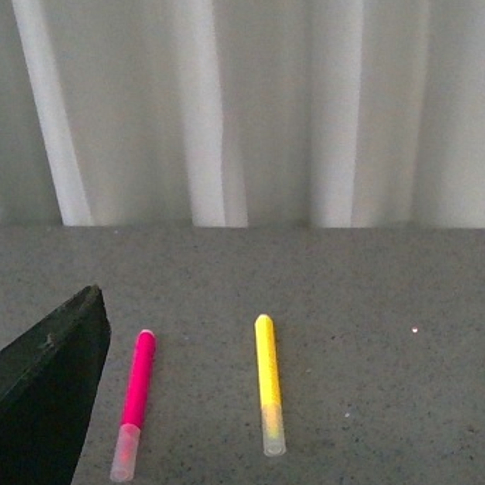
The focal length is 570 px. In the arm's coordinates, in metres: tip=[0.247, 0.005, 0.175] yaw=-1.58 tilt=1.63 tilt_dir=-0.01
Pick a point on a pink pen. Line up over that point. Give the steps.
Pink pen: at (139, 376)
Spot straight below the gripper: below the picture
Gap right in the picture ≈ -0.133 m
Gap up in the picture ≈ 0.249 m
Picture right, in the arm's axes = (cos(yaw), sin(yaw)) = (cos(-1.58), sin(-1.58)) = (-0.009, -1.000)
Picture up, in the arm's axes = (-sin(yaw), cos(yaw)) = (1.000, -0.009)
Move = gap right × picture right + gap up × picture up = -0.133 × (-0.009, -1.000) + 0.249 × (1.000, -0.009) = (0.250, 0.131) m
Target = tip + move = (0.247, 0.005) + (0.250, 0.131) = (0.497, 0.136) m
Length of the move = √(0.250² + 0.131²) = 0.282 m
Lined up before moving (within 0.02 m)? 0.282 ≥ 0.02, so no
